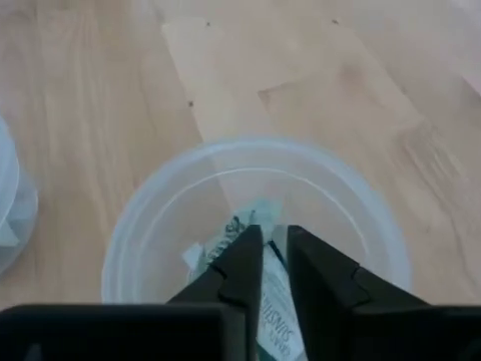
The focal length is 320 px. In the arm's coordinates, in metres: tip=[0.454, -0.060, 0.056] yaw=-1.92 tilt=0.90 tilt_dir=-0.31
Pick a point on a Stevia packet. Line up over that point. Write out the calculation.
Stevia packet: pixel (273, 301)
Going straight down, the gripper lands at: (268, 269)
Offset right in the picture ~ 0.002 m
Offset up in the picture ~ -0.012 m
Picture right, in the arm's axes = (cos(yaw), sin(yaw)) = (cos(-1.92), sin(-1.92)) = (-0.342, -0.940)
Picture up, in the arm's axes = (-sin(yaw), cos(yaw)) = (0.940, -0.342)
Move = offset right * picture right + offset up * picture up = 0.002 * (-0.342, -0.940) + (-0.012) * (0.940, -0.342) = (-0.012, 0.002) m
Goal = tip + move = (0.454, -0.060) + (-0.012, 0.002) = (0.442, -0.058) m
Length of the move = sqrt((-0.012)**2 + 0.002**2) = 0.012 m
Lined up before moving (within 0.02 m)? 0.012 < 0.02, so yes
